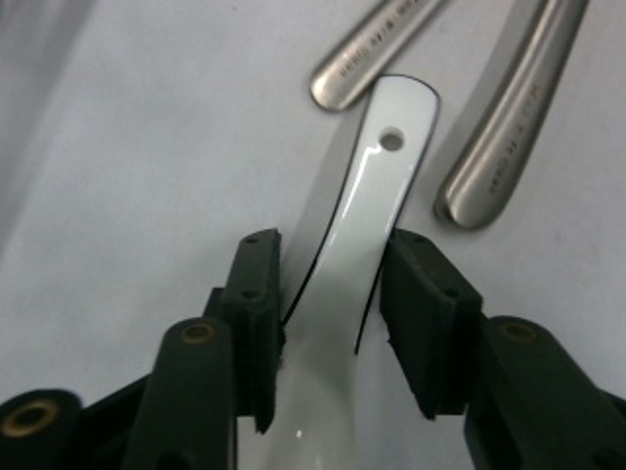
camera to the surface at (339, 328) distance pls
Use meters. 0.109m.
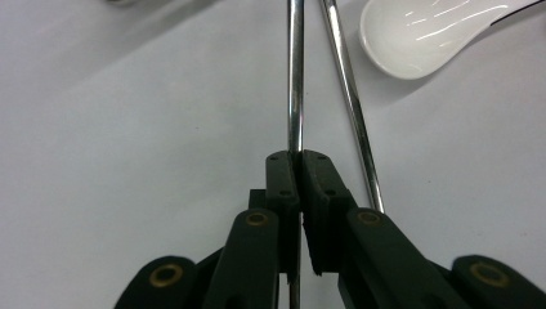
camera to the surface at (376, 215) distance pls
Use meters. 0.071m.
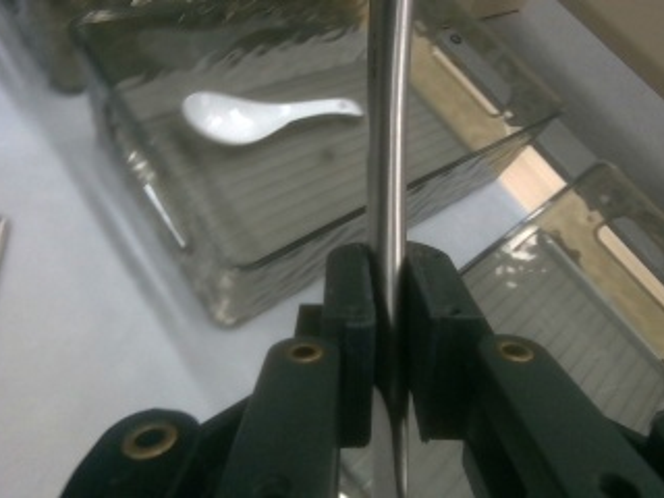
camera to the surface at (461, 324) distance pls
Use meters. 0.073m.
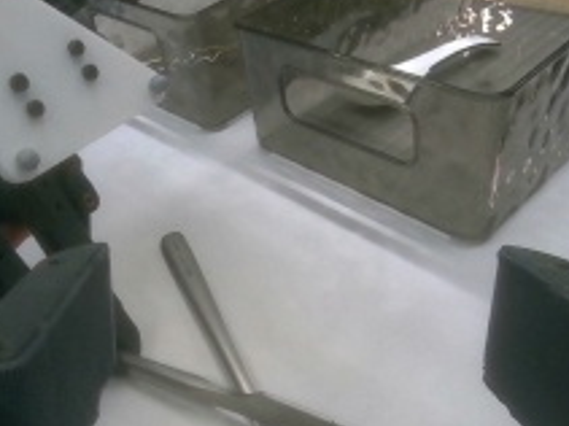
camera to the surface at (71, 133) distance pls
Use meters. 0.157m.
